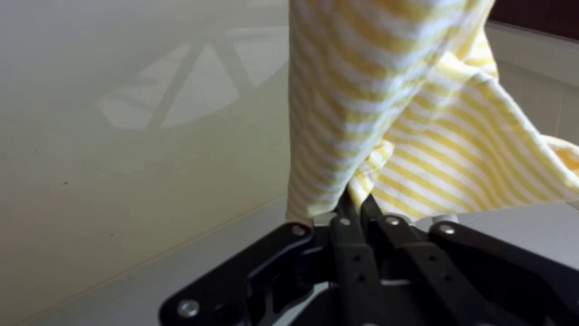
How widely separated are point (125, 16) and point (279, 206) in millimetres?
1144

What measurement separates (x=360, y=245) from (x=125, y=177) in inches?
64.52

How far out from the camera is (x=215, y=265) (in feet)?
5.54

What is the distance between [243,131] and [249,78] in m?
0.26

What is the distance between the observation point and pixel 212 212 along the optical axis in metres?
1.78

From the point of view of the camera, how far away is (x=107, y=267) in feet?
5.71

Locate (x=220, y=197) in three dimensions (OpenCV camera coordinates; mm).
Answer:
(-377, 170, 1751)

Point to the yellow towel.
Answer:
(344,108)

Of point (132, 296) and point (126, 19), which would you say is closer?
point (126, 19)

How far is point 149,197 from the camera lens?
5.322ft

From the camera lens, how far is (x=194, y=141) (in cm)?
155.0

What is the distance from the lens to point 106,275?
1.76 metres

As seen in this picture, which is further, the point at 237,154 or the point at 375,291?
the point at 237,154

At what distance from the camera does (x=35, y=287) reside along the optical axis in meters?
1.67

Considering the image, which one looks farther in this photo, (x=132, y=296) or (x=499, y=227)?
(x=132, y=296)

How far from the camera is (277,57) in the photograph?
147.2cm

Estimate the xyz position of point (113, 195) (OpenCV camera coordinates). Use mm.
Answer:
(-841, 143, 1566)

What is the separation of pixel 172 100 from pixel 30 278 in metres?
1.17
